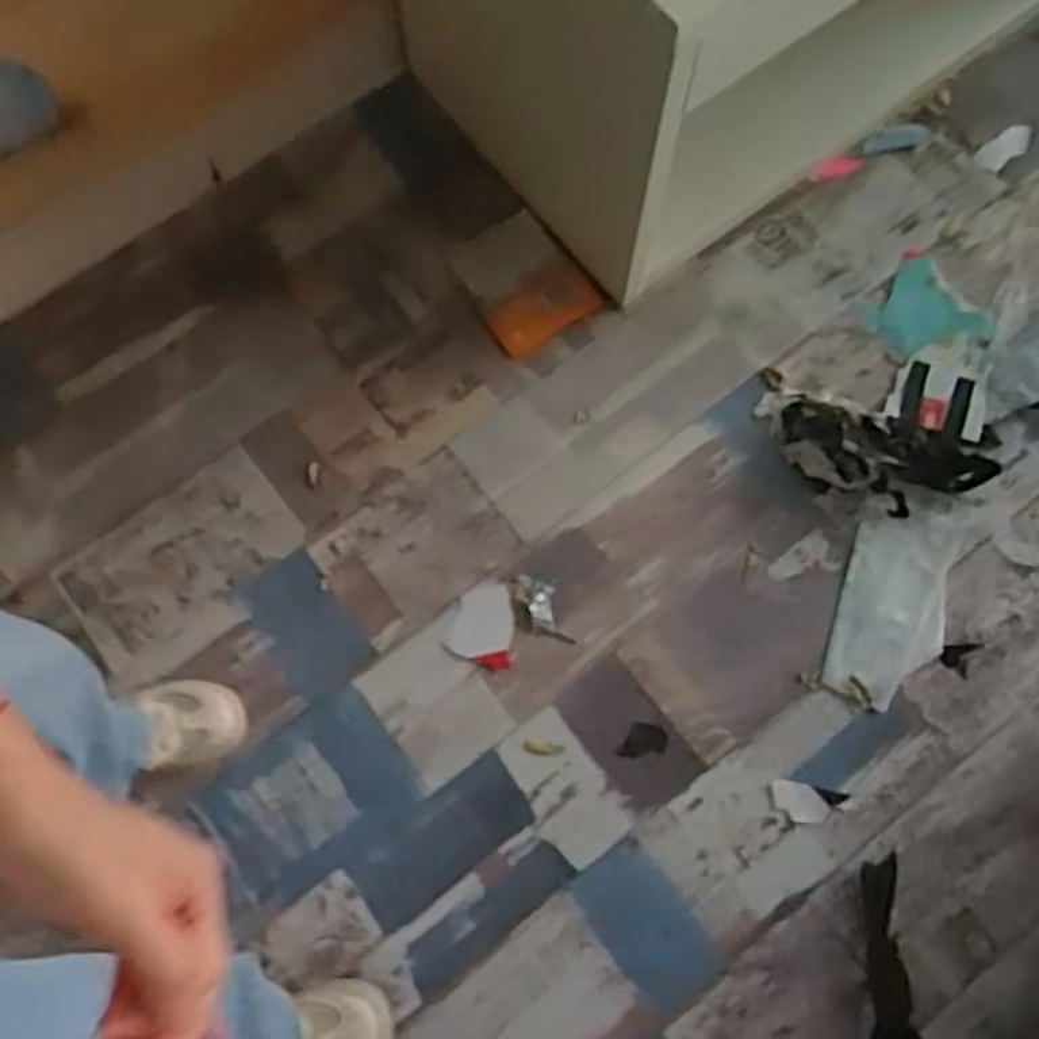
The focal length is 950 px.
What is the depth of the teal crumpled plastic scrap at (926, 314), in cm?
122.6
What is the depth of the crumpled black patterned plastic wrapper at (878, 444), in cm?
114.4
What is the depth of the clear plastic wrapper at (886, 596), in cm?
111.8
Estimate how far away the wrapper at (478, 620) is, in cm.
116.8
